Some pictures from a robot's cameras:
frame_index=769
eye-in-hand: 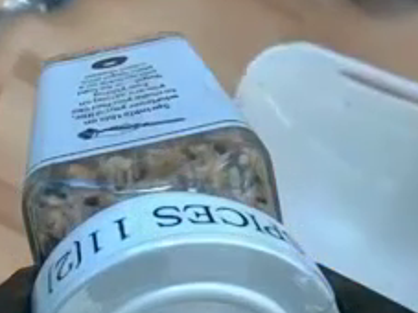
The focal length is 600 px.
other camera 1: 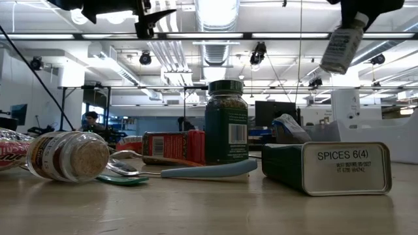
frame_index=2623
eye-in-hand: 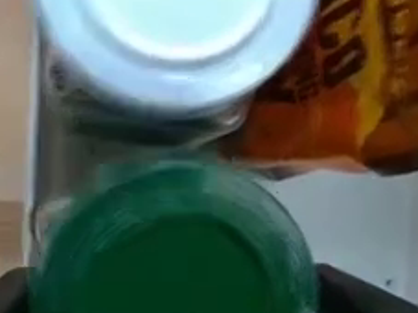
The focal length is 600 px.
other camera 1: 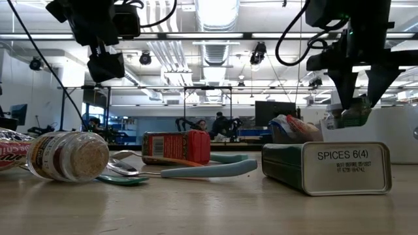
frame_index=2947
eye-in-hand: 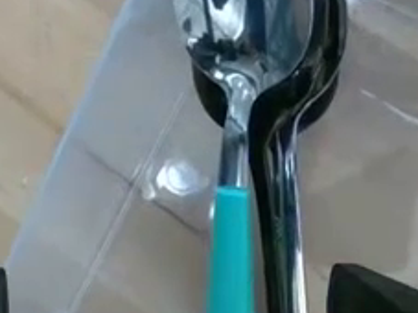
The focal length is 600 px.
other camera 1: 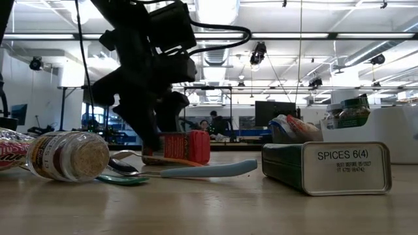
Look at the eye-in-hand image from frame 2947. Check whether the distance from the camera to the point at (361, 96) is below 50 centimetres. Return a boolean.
True

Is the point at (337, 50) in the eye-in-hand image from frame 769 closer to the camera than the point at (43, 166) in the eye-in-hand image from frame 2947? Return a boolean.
False

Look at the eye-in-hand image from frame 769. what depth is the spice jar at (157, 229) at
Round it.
8 centimetres.

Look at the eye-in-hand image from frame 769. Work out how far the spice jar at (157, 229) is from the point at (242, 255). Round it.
1 centimetre.

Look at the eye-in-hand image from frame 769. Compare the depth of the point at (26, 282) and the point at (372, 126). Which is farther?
The point at (372, 126).

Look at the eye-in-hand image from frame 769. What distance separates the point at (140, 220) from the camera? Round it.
8 centimetres.

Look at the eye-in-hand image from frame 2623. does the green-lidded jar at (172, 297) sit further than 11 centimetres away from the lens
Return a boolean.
False

